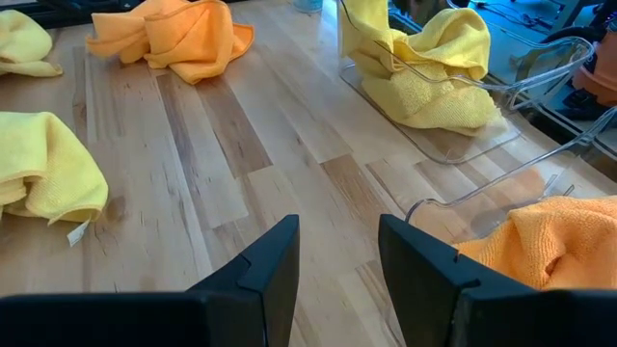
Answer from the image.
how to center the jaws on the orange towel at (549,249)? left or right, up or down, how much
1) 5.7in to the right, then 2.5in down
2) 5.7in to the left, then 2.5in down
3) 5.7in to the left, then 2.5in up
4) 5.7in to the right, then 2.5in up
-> 1) 5.7in to the right, then 2.5in down
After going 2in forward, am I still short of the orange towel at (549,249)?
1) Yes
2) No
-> 1) Yes
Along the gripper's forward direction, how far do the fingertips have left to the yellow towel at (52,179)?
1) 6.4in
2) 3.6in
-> 1) 6.4in
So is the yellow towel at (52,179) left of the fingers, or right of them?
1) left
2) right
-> 1) left
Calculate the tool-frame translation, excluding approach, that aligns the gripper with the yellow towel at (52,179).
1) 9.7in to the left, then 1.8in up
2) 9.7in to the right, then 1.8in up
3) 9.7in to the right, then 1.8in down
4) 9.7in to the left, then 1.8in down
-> 4) 9.7in to the left, then 1.8in down
